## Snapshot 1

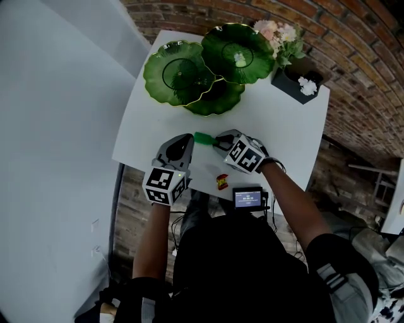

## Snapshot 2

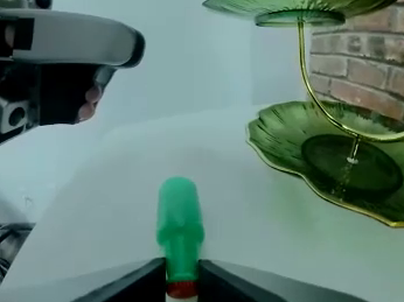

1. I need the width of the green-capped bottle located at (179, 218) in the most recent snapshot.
Around 3.4 cm across.
